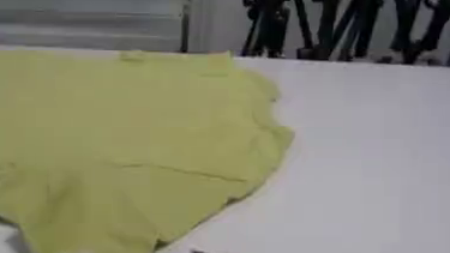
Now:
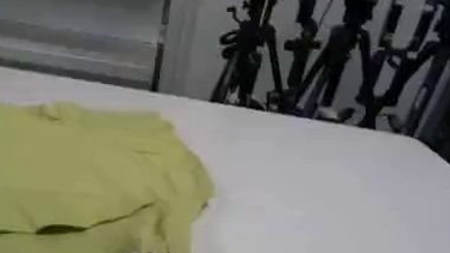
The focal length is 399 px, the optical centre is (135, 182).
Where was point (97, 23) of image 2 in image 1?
[117, 1]
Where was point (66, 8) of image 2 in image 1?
out of view
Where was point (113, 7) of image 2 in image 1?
out of view
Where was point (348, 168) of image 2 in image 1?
[399, 102]
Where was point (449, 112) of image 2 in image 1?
out of view
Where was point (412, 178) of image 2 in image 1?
out of view
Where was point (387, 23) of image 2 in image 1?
out of view
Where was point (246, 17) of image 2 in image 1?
out of view
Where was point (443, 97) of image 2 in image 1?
out of view
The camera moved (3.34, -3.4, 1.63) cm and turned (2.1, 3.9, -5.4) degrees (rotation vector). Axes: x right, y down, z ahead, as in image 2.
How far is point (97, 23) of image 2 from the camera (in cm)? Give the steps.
In image 1: (117, 1)
Lens distortion: small
Corrected for the turn = (117, 1) rotated by (-2.1, -3.9, 5.4) degrees = (106, 16)
Parallax in x = 106 - 97 = 9 px, too small to triangulate
Depth ≈ 144.7 cm
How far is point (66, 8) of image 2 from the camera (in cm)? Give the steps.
In image 1: out of view, so can't triangulate
Depth ≈ 144.7 cm
